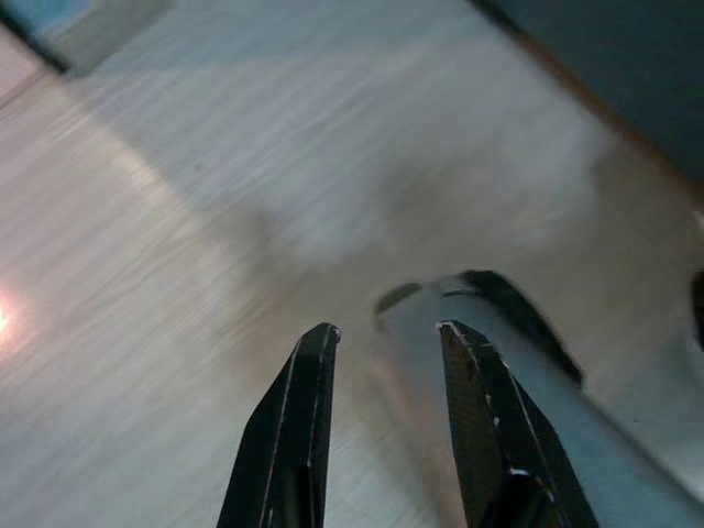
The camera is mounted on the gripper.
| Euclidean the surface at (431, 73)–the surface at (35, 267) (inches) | 21.7 |
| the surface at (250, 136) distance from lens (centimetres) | 56.8 |
